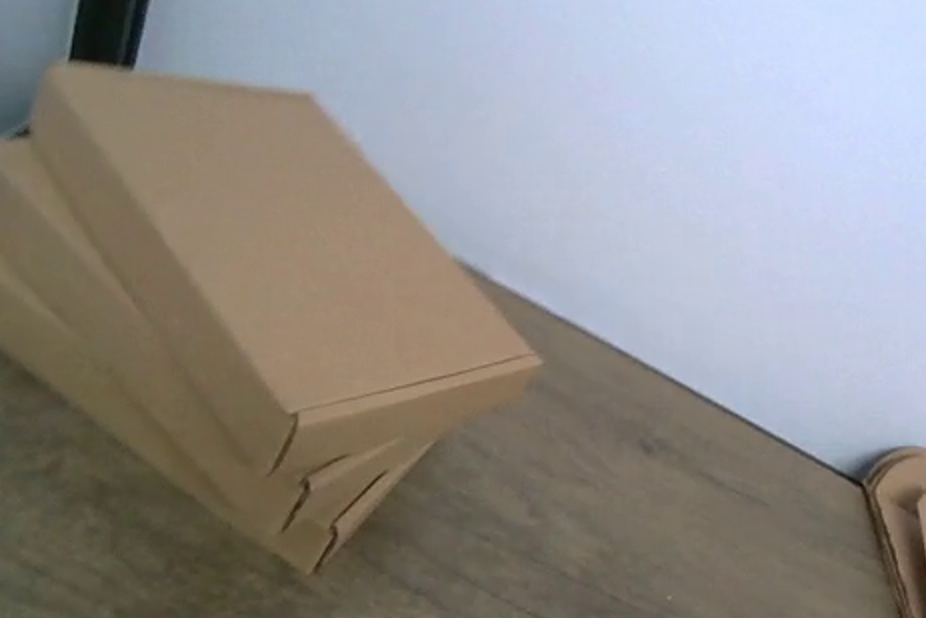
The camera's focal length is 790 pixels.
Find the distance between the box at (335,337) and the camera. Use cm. approximately 29.4 centimetres
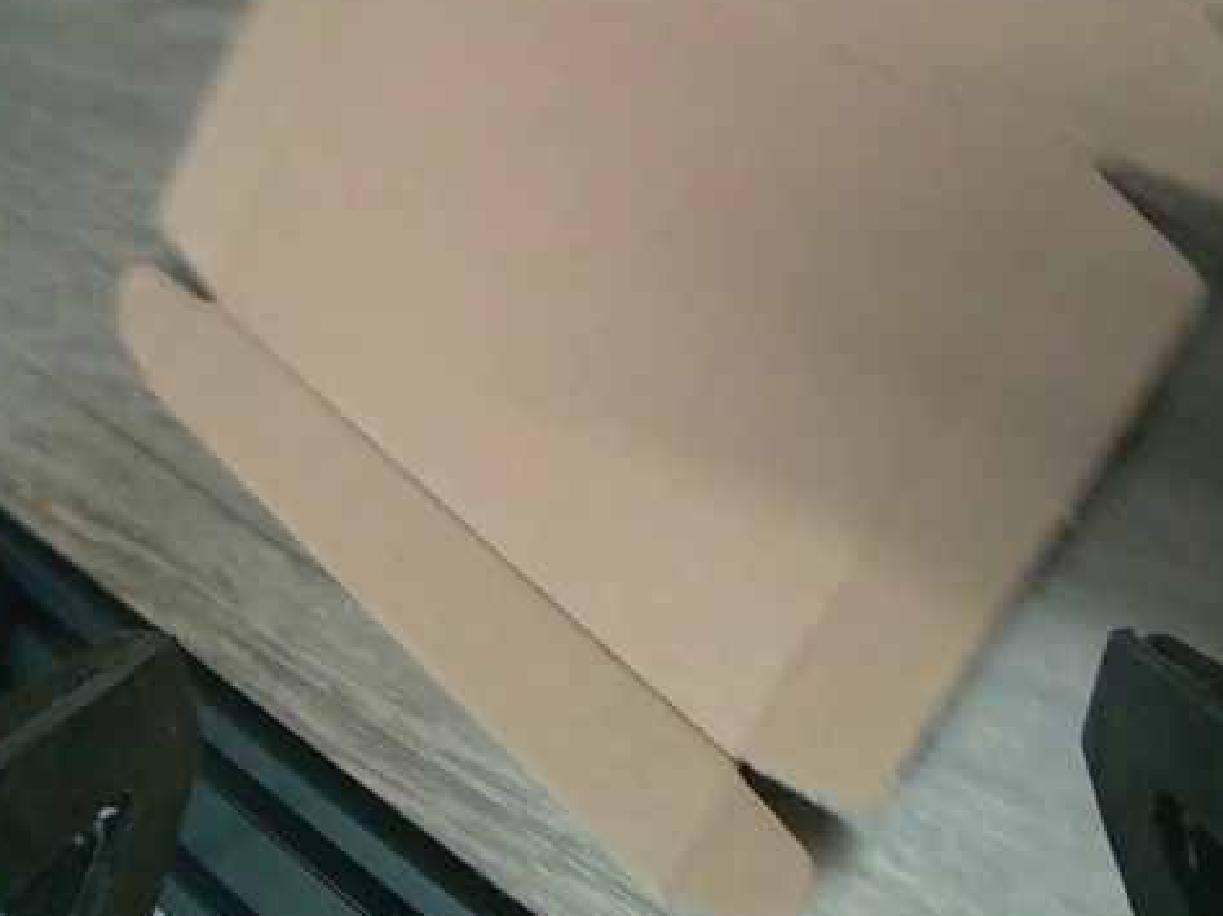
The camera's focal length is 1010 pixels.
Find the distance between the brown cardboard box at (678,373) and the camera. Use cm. approximately 21.5 centimetres
